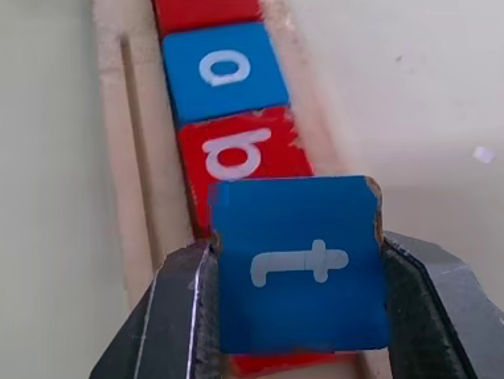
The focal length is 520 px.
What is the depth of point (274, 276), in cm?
9.3
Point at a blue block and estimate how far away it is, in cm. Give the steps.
Location: (221, 68)
Endpoints: (168, 82), (275, 59)
Size in the image = √((275 - 168)² + (82 - 59)²) = 109 px
True size ≈ 3.2 cm
Depth = focal length × true size / size in the image = 520 × 3.2 / 109 = 15.3 cm
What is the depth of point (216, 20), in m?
0.157
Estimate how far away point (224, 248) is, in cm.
9.5
